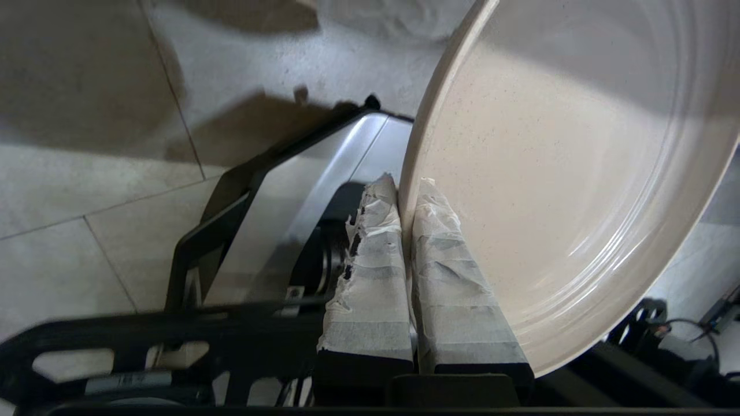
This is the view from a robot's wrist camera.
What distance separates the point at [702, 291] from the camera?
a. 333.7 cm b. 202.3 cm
b

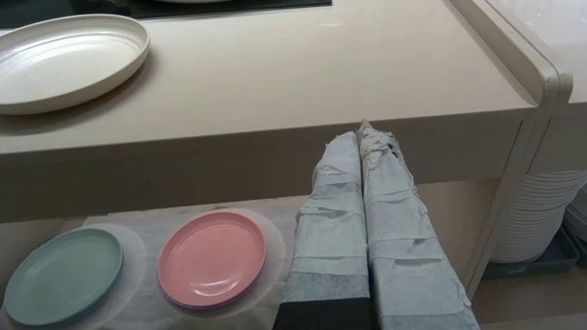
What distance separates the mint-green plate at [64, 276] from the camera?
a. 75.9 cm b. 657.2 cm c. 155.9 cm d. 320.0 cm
a

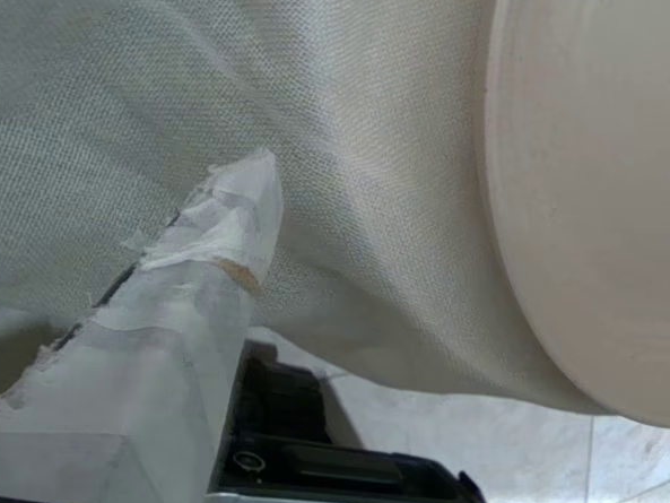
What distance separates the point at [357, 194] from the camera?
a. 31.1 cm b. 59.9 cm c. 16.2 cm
c

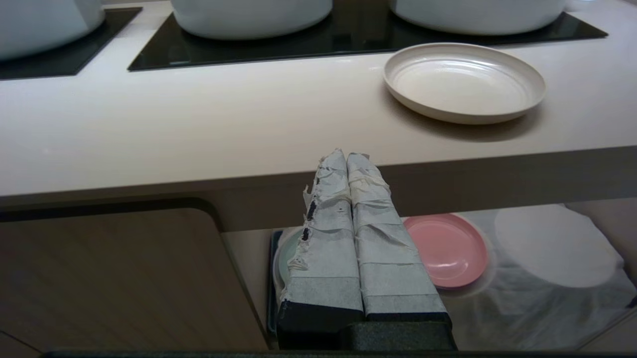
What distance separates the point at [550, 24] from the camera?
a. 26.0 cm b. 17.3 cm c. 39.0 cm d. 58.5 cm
d

